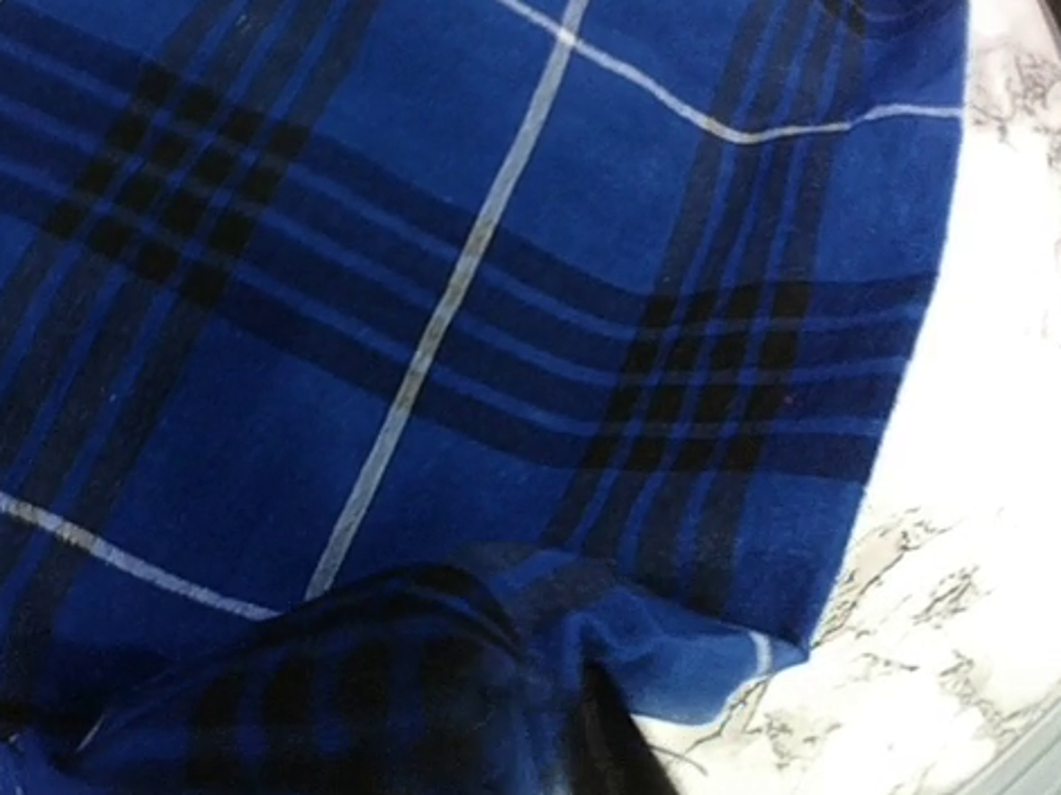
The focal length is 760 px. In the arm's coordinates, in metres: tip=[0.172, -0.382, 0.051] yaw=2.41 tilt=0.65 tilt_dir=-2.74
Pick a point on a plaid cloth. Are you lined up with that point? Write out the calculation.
Plaid cloth: at (350, 197)
Where the gripper would land if lowered vertically: (489, 698)
Error right in the image ≈ -0.014 m
Error up in the image ≈ 0.078 m
Image right, in the arm's axes = (cos(yaw), sin(yaw)) = (cos(2.41), sin(2.41)) = (-0.744, 0.668)
Image up, in the arm's axes = (-sin(yaw), cos(yaw)) = (-0.668, -0.744)
Move = error right * image right + error up * image up = -0.014 * (-0.744, 0.668) + 0.078 * (-0.668, -0.744) = (-0.042, -0.067) m
Target = tip + move = (0.172, -0.382) + (-0.042, -0.067) = (0.130, -0.449) m
Distance to move = sqrt((-0.042)^2 + (-0.067)^2) = 0.079 m
Lined up (within 0.02 m)? 0.079 >= 0.02, so no
